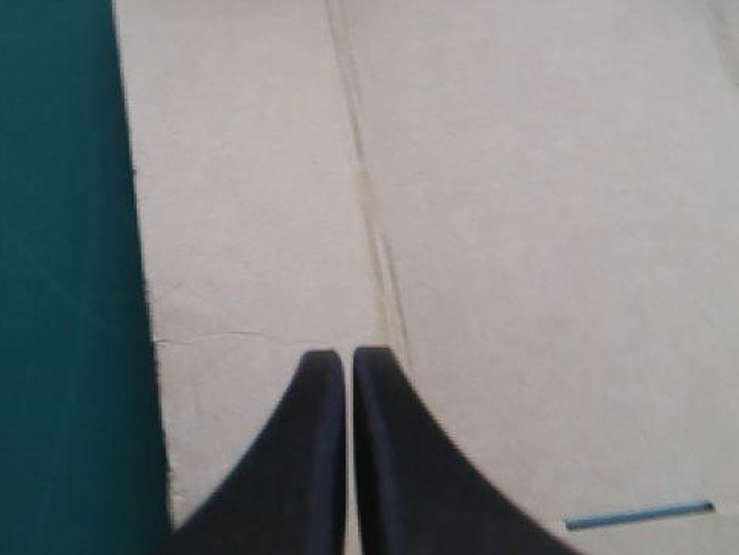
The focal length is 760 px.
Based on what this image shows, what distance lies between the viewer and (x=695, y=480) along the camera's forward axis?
0.335 metres

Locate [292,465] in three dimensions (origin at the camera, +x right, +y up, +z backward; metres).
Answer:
(-0.008, -0.020, -0.085)

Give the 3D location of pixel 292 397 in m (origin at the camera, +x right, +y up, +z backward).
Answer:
(-0.010, -0.015, -0.100)

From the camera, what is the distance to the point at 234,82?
35.6 centimetres

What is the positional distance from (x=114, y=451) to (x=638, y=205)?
25.6 cm

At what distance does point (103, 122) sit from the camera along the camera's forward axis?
0.352 m

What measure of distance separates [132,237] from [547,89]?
206mm

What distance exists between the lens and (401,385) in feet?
0.341

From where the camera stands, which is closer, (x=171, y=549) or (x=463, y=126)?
(x=171, y=549)

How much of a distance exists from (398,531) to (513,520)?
1.1cm

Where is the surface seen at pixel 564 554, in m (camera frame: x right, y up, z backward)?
(0.017, -0.023, -0.069)

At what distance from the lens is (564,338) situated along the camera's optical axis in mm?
342

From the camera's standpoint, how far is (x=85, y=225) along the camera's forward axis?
0.345m

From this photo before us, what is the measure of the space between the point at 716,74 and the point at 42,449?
13.68 inches

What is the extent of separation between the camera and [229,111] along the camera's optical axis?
354 mm

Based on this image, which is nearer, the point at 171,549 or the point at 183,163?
the point at 171,549

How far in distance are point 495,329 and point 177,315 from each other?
141 millimetres

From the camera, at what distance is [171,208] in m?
0.346

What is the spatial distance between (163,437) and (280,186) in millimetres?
121

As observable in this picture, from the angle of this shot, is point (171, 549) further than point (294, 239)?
No

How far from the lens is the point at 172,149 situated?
35.0cm
